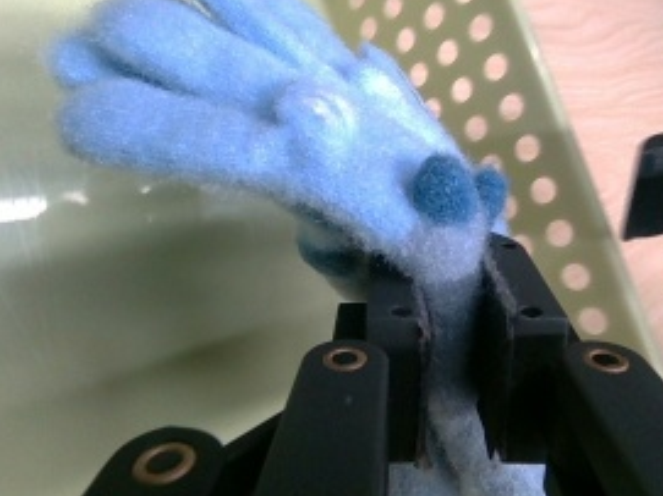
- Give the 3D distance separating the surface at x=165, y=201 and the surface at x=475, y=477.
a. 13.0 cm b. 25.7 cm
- a
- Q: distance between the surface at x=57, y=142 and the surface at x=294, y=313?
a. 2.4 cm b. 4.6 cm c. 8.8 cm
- c
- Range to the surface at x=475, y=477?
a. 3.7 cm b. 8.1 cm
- b
